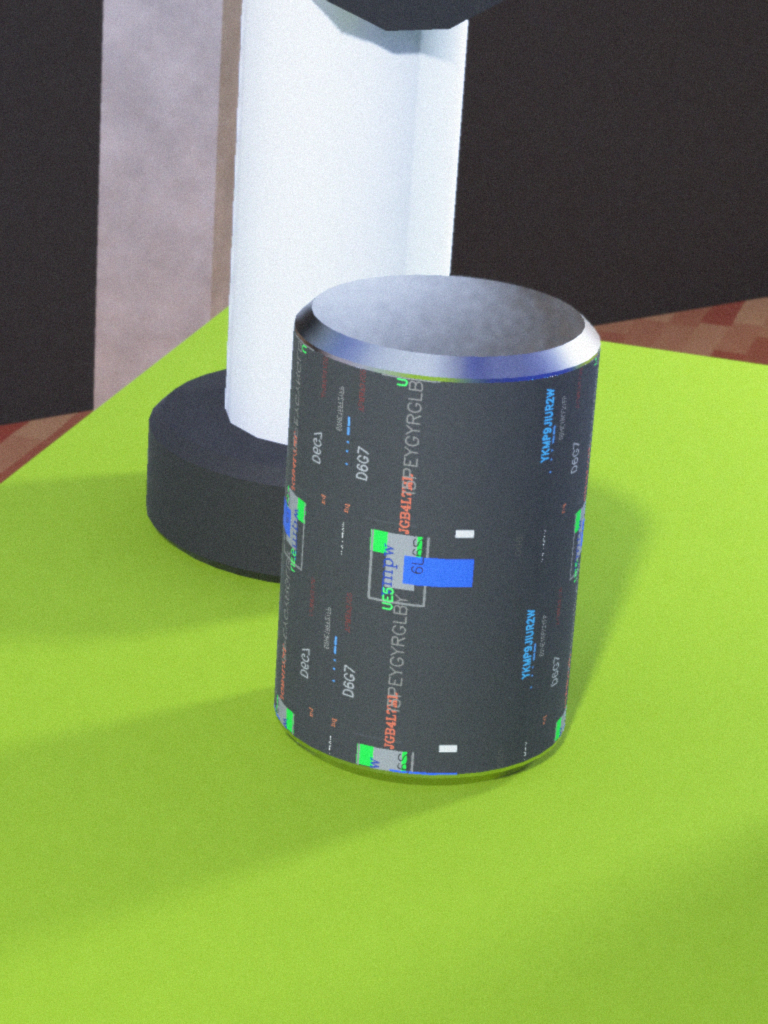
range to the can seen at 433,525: 0.637 meters
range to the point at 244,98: 0.765 meters
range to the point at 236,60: 2.977 meters
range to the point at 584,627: 0.763 meters
